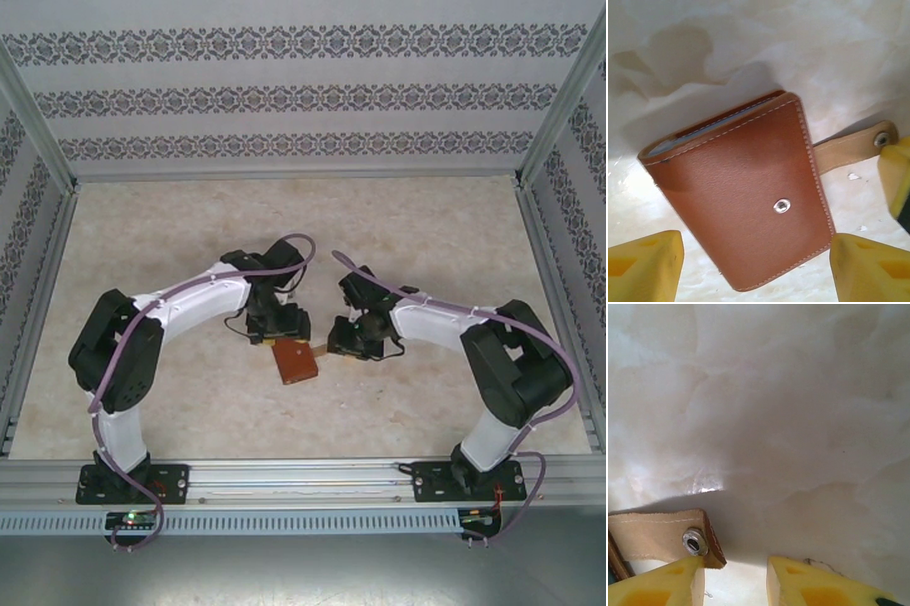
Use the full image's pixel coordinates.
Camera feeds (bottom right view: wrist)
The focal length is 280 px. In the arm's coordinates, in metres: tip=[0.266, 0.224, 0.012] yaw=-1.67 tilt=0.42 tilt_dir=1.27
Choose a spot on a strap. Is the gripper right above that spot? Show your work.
Strap: pixel (652, 535)
Going straight down, the gripper lands at: (740, 562)
Offset right in the image: about -0.034 m
Offset up in the image: about 0.005 m
Image right, in the arm's axes = (cos(yaw), sin(yaw)) = (cos(-1.67), sin(-1.67)) = (-0.099, -0.995)
Image up, in the arm's axes = (-sin(yaw), cos(yaw)) = (0.995, -0.099)
Move = offset right * image right + offset up * image up = -0.034 * (-0.099, -0.995) + 0.005 * (0.995, -0.099) = (0.008, 0.033) m
New position = tip + move = (0.266, 0.224) + (0.008, 0.033) = (0.274, 0.257) m
Length of the move = sqrt(0.008^2 + 0.033^2) = 0.034 m
Lined up (within 0.02 m)? 0.034 >= 0.02, so no
